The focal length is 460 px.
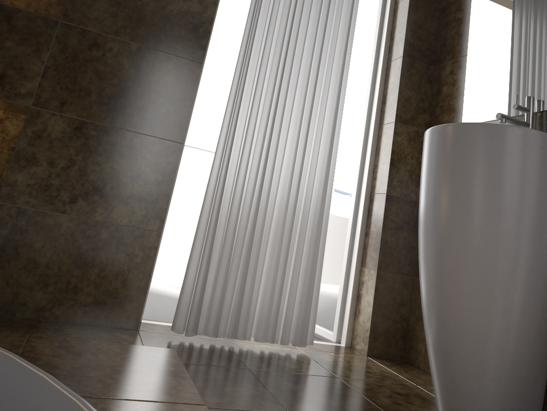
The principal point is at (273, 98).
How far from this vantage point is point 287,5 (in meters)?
2.15

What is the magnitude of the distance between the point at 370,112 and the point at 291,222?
0.84m

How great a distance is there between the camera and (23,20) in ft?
5.83

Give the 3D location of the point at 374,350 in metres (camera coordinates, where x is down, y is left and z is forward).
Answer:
(1.11, -0.45, 2.04)

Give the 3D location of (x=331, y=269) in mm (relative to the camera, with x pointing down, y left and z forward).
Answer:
(881, -302, 2386)

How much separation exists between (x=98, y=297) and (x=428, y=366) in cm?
138

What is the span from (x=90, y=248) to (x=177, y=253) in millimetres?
2604

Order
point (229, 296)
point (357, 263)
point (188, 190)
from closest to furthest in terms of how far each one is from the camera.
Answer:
1. point (229, 296)
2. point (357, 263)
3. point (188, 190)

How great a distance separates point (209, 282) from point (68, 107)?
868 mm

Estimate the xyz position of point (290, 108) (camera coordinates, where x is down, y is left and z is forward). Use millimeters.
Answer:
(44, -78, 2074)

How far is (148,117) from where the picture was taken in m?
1.88

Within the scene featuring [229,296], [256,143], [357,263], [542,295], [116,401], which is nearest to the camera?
[116,401]

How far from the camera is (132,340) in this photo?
62.3 inches

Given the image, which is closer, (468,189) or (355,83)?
(468,189)

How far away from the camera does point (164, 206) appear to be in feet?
6.02

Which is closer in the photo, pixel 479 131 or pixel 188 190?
pixel 479 131

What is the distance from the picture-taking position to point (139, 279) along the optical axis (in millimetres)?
1751

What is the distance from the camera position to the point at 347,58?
226cm

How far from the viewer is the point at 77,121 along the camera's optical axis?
178 cm

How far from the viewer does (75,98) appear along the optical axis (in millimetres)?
1790

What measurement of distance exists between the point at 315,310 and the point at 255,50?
1147 mm

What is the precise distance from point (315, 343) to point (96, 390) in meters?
1.50

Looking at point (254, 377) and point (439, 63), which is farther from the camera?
point (439, 63)
